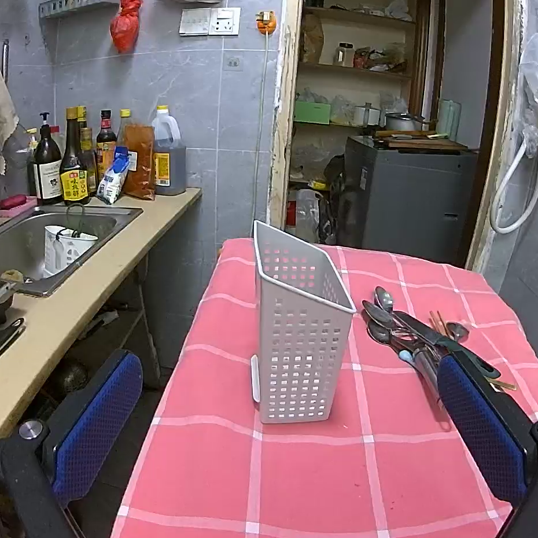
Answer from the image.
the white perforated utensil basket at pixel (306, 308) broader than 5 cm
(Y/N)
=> Y.
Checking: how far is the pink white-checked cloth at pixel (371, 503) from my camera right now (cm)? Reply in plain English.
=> The pink white-checked cloth at pixel (371, 503) lies at roughly 23.9 cm from the camera.
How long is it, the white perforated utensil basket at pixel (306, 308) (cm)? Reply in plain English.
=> Taking its longest dimension, the white perforated utensil basket at pixel (306, 308) measures about 17.9 cm.
